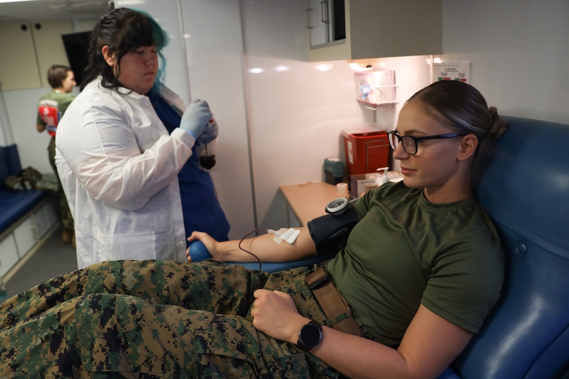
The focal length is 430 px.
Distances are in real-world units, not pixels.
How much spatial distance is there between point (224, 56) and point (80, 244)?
49.4 inches

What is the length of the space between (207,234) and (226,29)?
1.19 m

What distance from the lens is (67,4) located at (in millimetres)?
3508

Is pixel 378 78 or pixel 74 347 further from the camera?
pixel 378 78

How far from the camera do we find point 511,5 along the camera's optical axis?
1.36 metres

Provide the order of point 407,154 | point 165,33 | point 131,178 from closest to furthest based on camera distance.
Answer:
point 407,154 → point 131,178 → point 165,33

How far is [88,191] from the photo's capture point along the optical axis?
1.70m

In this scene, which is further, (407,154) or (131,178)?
(131,178)

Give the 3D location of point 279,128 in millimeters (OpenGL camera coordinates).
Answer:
(-29, 372, -2594)

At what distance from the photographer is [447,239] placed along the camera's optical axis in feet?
3.65

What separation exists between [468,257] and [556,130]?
14.3 inches

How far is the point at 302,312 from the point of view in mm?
1305

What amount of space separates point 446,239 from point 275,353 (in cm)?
54

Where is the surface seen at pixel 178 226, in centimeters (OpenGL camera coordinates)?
(-44, -16, -181)

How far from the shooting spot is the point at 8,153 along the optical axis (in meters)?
4.23

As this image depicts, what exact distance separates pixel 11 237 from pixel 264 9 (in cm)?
268

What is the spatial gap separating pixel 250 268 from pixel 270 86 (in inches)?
50.4

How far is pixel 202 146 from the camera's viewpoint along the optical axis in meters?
2.11

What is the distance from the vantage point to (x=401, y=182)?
146 centimetres

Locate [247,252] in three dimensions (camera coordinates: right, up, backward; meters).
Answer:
(-0.14, -0.24, -1.66)

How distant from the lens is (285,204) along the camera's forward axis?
273 cm

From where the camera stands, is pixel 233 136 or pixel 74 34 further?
pixel 74 34

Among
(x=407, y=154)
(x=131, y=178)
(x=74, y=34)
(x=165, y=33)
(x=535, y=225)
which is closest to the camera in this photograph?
(x=535, y=225)
